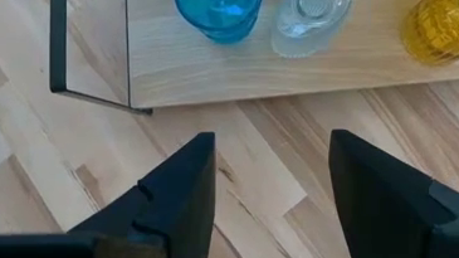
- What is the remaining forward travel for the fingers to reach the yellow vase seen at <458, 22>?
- 192 mm or so.
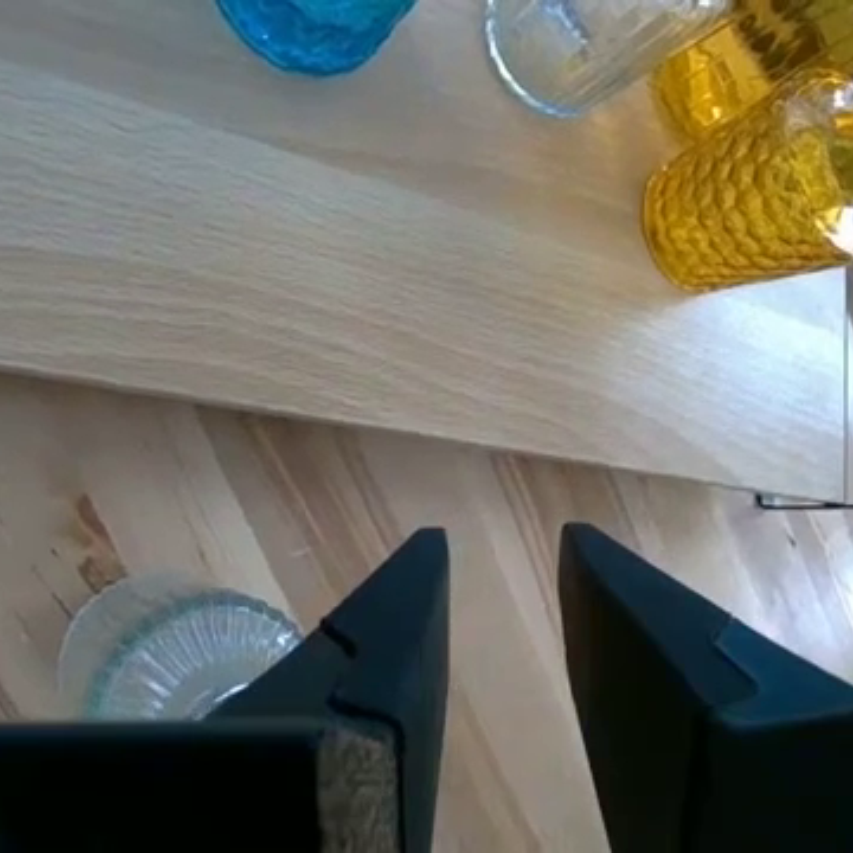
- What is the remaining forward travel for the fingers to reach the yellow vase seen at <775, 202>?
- 188 mm or so.
